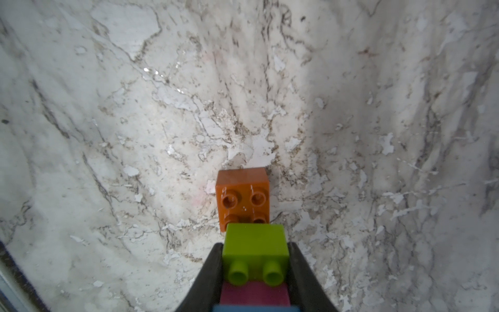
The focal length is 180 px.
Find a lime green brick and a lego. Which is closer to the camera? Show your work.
Lime green brick: at (255, 254), depth ≈ 8.1 cm
Lego: at (241, 187), depth ≈ 10.2 cm
Depths: 8.1 < 10.2
Closer to the camera: lime green brick
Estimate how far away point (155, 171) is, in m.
0.114
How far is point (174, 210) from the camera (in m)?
0.124
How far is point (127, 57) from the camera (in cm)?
9.2
